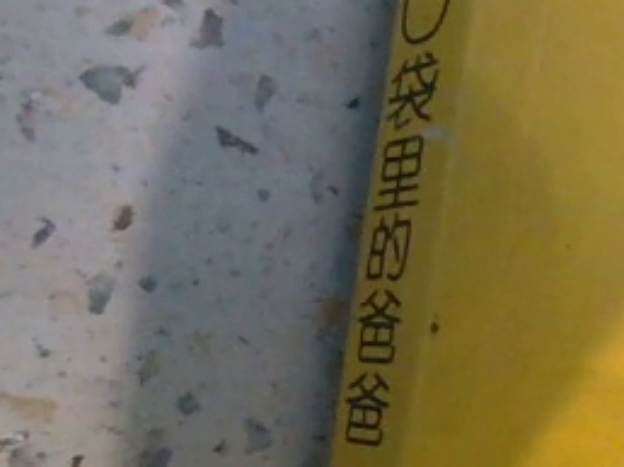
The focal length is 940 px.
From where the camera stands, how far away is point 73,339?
87 millimetres

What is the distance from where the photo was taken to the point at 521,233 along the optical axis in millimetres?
86

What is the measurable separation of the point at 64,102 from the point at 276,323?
0.090ft

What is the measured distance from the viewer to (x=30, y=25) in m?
0.082

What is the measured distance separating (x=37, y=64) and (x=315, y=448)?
0.146 feet

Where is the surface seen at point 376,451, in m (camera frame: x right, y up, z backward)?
(0.006, -0.020, -0.087)

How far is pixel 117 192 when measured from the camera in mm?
86

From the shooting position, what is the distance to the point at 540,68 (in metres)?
0.084

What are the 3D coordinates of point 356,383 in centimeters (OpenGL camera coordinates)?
(0.4, -1.4, -8.9)

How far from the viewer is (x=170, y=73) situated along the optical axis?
86 millimetres

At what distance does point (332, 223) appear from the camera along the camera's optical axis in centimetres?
9.3

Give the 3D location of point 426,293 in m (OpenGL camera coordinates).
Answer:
(0.010, -0.005, -0.084)

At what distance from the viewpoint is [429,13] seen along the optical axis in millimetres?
84

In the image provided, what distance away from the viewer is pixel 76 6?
83 mm

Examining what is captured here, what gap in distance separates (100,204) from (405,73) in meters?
0.029
